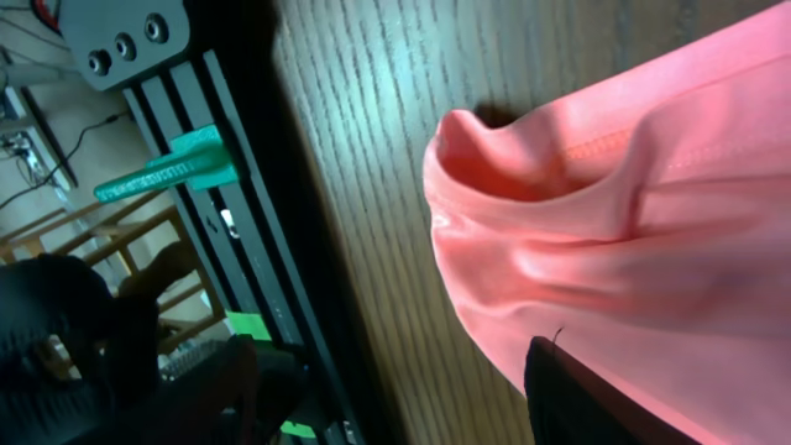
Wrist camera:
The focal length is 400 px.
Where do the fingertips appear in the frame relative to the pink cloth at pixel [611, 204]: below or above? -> Below
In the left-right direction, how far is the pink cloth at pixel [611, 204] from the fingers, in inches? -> Right 2.4 inches
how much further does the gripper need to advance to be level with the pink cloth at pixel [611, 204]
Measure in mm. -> 33 millimetres
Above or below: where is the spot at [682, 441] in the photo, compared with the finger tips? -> Below
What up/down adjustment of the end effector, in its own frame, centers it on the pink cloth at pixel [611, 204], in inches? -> Up 1.1 inches
